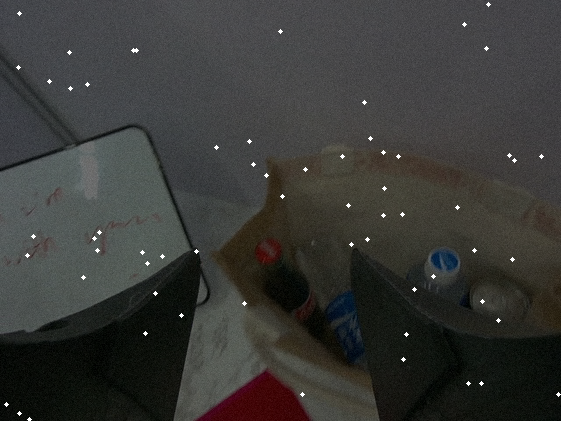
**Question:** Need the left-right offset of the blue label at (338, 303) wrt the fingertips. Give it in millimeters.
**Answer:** right 72

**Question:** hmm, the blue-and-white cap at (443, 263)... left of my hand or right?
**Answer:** right

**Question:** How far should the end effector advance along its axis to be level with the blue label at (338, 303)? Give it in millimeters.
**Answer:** 99

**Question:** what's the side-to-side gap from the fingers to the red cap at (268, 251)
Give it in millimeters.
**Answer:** left 7

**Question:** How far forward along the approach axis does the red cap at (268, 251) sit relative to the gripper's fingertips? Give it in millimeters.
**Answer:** 105

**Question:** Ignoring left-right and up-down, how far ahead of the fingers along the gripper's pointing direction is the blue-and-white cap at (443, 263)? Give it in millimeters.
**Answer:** 92

